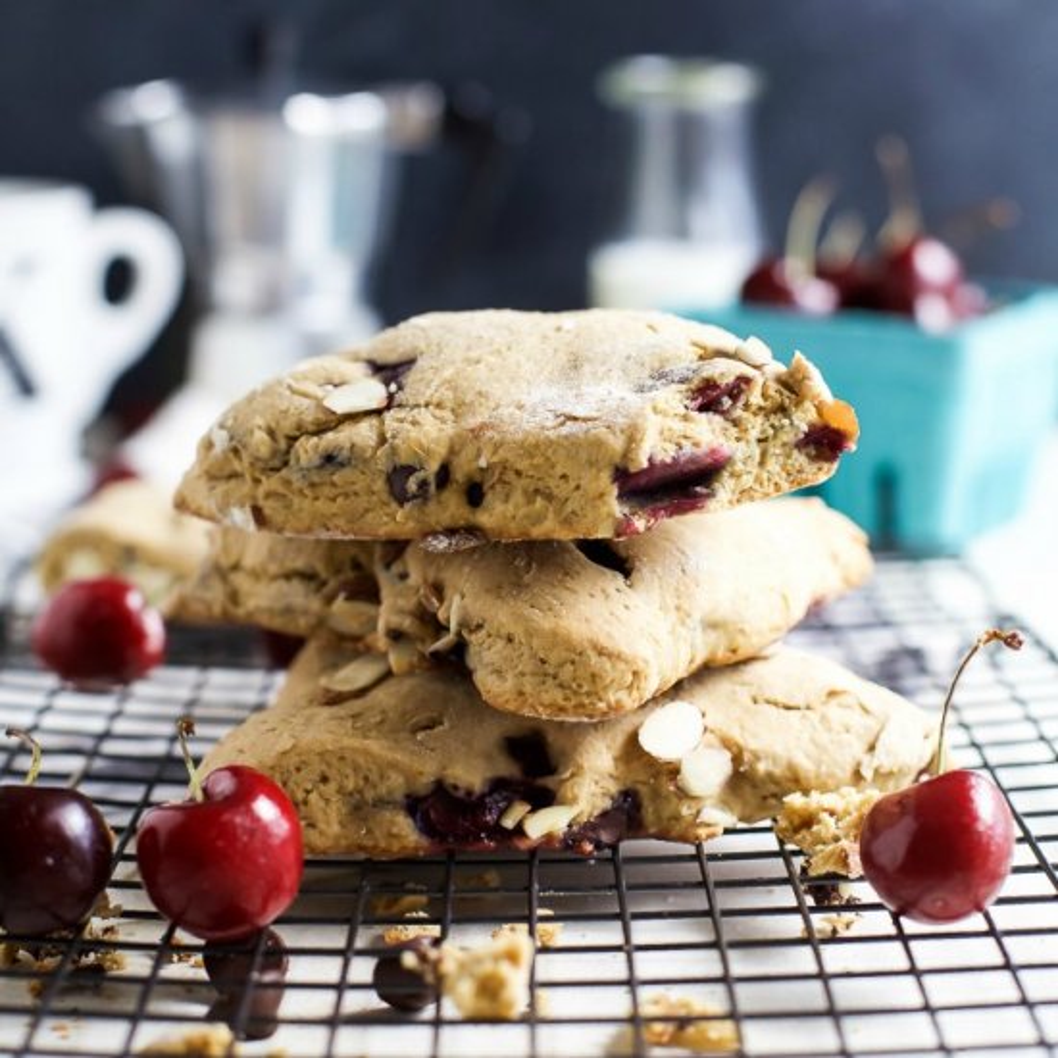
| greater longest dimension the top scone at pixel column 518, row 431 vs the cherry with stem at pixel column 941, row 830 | The top scone |
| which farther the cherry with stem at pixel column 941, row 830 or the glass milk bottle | The glass milk bottle |
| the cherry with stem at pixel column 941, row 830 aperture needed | 0.8 inches |
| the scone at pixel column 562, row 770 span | 4.5 inches |
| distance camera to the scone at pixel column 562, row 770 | 15.5 inches |
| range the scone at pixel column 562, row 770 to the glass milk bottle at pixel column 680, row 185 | 15.0 inches |
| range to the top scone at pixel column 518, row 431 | 15.1 inches |
